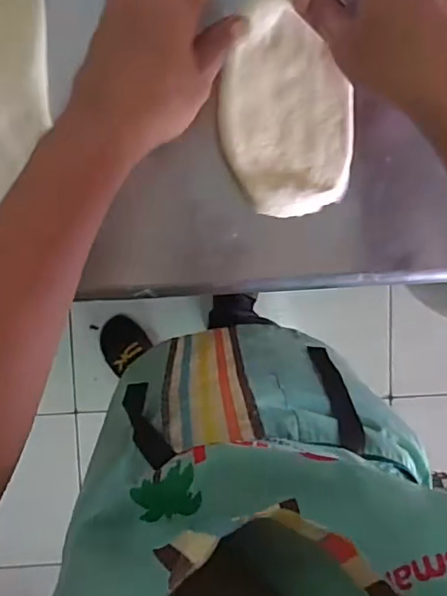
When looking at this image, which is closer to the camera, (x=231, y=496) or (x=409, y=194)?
(x=231, y=496)

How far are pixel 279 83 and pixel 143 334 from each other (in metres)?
1.048

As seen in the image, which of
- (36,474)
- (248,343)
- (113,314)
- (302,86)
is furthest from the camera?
(113,314)

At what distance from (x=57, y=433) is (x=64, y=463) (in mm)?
65

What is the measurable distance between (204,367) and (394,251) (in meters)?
0.247

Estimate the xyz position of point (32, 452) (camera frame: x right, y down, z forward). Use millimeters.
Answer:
(-395, 319, 1100)

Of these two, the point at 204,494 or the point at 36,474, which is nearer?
the point at 204,494

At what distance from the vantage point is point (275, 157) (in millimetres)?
376

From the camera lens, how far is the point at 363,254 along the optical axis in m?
0.565

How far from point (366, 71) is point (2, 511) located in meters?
1.044

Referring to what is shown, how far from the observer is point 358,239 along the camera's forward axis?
565 mm

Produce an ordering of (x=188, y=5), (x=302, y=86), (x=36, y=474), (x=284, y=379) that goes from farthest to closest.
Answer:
1. (x=36, y=474)
2. (x=284, y=379)
3. (x=302, y=86)
4. (x=188, y=5)

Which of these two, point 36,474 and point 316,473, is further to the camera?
point 36,474

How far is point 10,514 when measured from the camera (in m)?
1.047

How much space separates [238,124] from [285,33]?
73 mm

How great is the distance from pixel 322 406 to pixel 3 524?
2.643 feet

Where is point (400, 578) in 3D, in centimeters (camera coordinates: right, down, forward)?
(7.6, 12.0, 23.4)

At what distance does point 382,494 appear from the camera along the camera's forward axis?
266 millimetres

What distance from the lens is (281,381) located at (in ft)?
1.869

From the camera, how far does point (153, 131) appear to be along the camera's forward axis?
11.12 inches

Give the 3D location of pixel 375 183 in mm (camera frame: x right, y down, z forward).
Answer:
(156, -118, 536)

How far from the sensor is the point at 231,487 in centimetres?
31.0

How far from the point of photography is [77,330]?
131.7 centimetres
